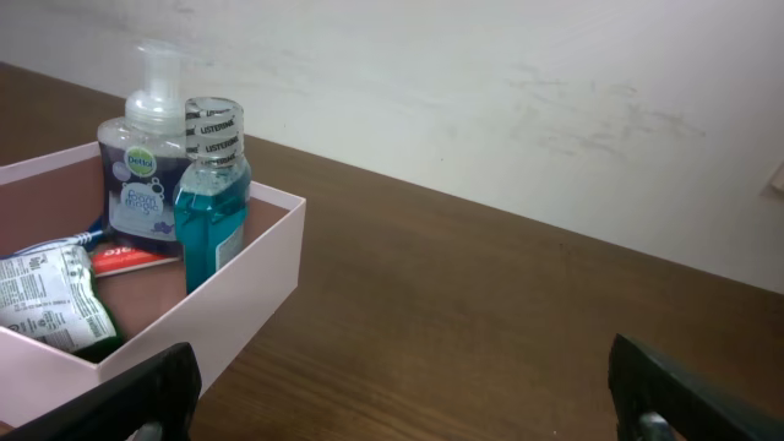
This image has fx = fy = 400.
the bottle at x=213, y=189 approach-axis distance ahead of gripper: 145 mm
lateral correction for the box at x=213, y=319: left
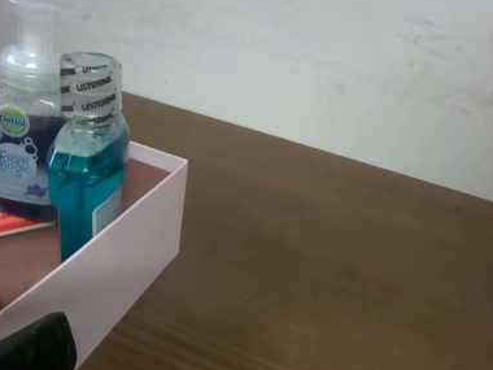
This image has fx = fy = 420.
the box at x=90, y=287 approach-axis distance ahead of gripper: 121 mm
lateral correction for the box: left
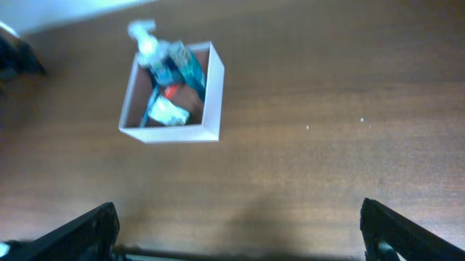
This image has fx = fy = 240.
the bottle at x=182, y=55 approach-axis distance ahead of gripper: 357 mm
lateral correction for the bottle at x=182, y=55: left
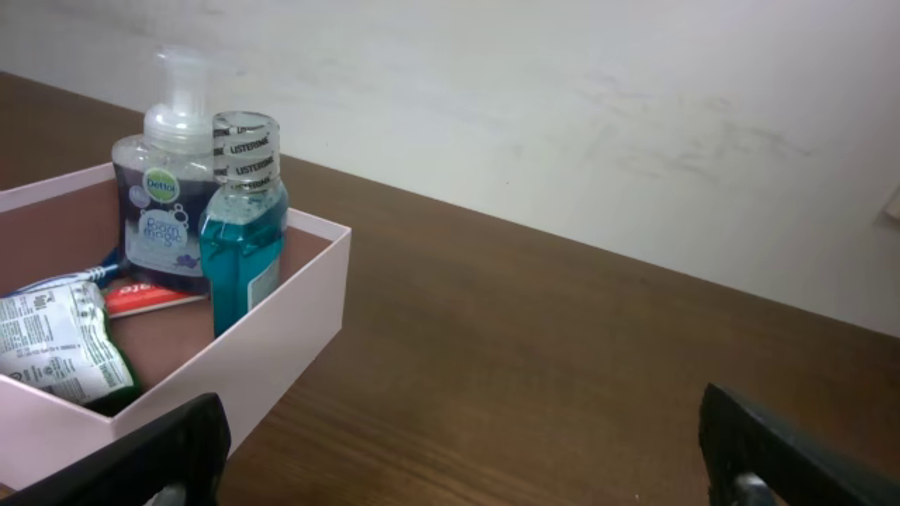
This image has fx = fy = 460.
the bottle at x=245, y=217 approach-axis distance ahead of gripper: 145 mm
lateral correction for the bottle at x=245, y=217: left
